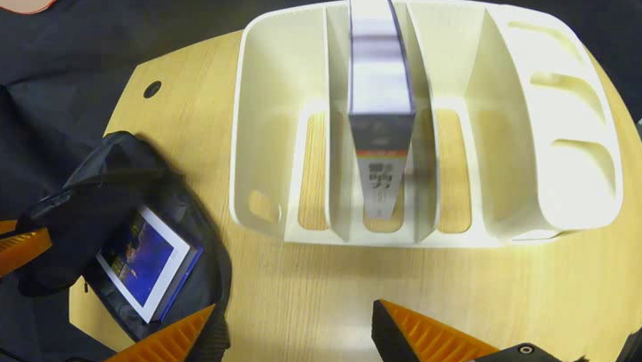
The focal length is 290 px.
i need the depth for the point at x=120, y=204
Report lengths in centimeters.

32.3 centimeters.

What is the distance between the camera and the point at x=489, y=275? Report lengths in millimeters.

266 millimeters.

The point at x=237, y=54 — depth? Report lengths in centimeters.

52.4 centimeters.

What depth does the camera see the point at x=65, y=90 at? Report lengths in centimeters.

61.6 centimeters.

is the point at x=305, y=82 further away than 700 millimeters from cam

No.

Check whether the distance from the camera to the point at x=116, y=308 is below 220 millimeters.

No.

